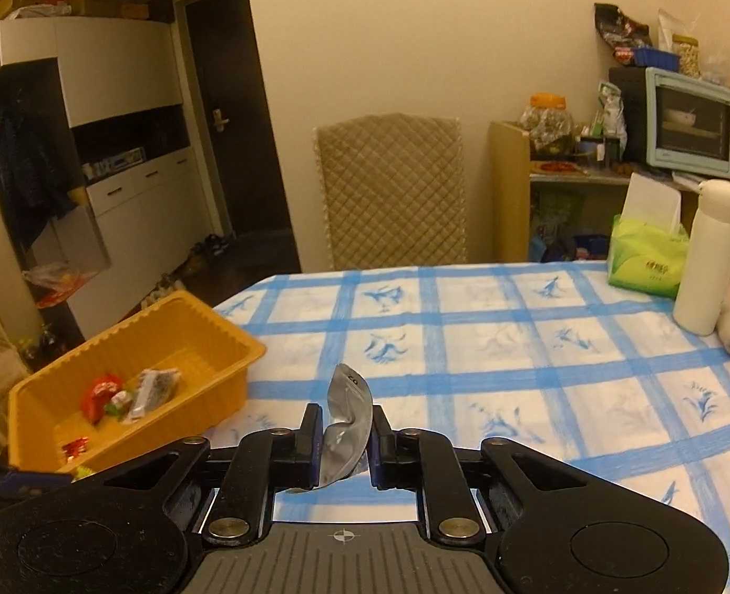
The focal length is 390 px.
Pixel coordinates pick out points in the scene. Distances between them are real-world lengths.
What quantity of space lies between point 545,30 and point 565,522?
1.426m

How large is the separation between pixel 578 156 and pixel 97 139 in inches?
99.17

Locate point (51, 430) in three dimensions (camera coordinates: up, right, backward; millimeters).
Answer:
(-154, -373, -338)

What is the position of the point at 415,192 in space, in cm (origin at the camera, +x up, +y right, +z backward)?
(30.8, 15.0, -112.5)

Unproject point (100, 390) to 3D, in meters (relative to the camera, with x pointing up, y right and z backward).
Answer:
(-0.102, -0.298, -0.361)

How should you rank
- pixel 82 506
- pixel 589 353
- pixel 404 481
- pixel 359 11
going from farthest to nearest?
pixel 359 11, pixel 589 353, pixel 404 481, pixel 82 506

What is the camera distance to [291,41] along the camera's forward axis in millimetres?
1117

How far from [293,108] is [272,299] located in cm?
94.3

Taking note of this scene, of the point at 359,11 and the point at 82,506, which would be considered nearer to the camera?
the point at 82,506

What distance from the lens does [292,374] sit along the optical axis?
409 millimetres

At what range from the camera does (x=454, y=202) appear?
112.2cm

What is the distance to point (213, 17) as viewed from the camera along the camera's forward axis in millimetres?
2407

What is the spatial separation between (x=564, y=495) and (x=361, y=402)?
6.9cm

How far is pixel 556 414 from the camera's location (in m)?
0.311

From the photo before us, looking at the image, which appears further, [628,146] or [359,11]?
[359,11]

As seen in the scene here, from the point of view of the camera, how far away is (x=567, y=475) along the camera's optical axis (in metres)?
0.070

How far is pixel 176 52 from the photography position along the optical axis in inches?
95.21

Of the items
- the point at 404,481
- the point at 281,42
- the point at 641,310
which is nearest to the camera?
the point at 404,481

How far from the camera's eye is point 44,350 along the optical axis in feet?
5.295

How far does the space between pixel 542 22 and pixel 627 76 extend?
0.331m

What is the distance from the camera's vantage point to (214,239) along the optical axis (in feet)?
9.734

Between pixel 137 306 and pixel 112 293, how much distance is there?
238mm

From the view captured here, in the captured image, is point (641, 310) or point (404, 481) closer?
point (404, 481)
